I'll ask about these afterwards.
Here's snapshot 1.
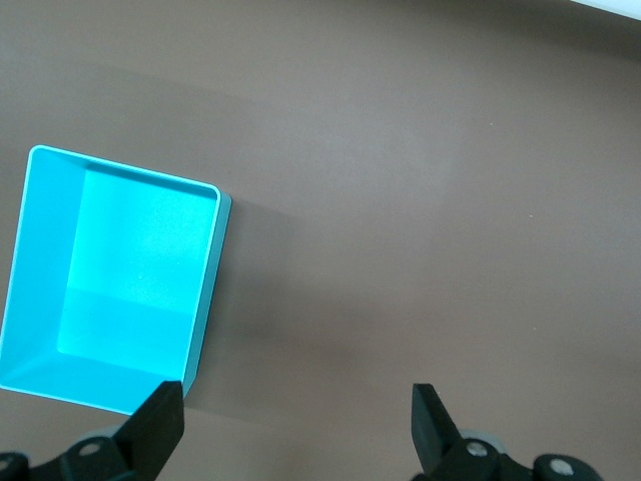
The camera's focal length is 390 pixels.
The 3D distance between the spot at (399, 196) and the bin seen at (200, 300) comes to 32.2 centimetres.
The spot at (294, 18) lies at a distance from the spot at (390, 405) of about 60.7 centimetres.
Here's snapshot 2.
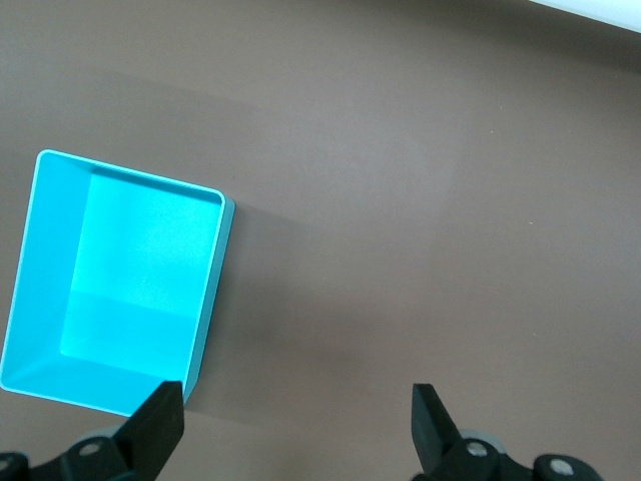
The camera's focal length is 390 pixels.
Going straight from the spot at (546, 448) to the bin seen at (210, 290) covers 59.5 centimetres.
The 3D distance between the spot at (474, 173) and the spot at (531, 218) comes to 11.5 centimetres.
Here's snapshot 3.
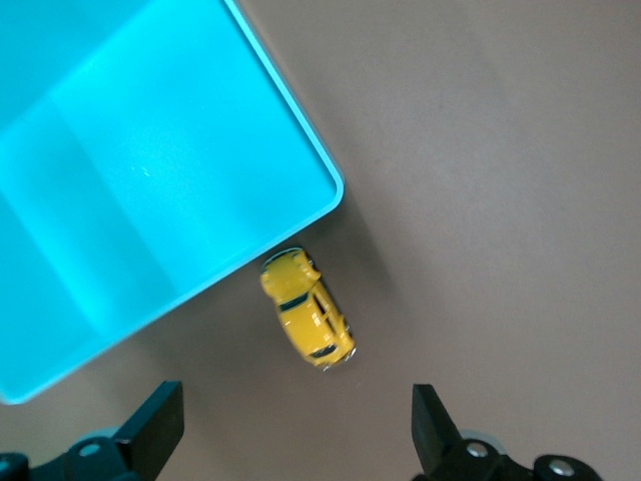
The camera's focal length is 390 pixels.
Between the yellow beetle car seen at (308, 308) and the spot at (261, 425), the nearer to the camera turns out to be the yellow beetle car seen at (308, 308).
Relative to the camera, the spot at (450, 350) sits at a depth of 34.6 centimetres.
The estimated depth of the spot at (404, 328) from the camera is 35.0 centimetres.
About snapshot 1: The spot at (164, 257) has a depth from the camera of 59.1 centimetres.
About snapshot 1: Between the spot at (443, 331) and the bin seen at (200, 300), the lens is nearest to the bin seen at (200, 300).
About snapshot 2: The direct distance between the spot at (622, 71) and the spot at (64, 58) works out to 83.0 centimetres.
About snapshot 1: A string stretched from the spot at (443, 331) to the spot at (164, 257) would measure 44.5 centimetres.
